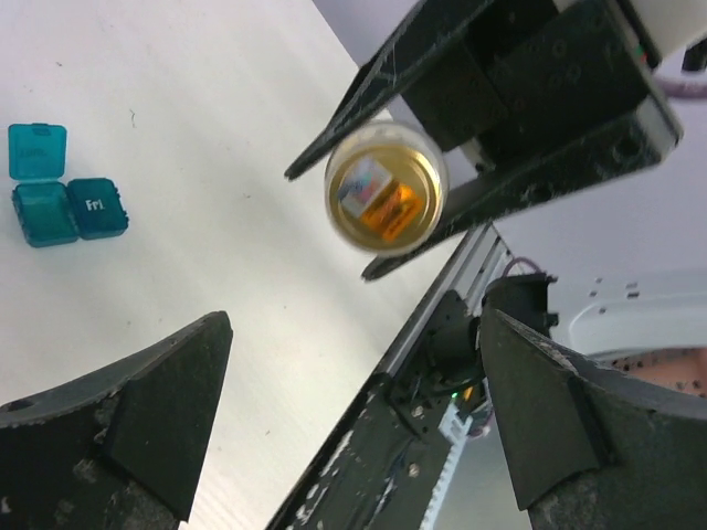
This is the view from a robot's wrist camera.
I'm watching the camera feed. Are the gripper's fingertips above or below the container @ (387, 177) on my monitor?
Below

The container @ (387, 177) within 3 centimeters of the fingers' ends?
No

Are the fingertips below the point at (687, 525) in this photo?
No

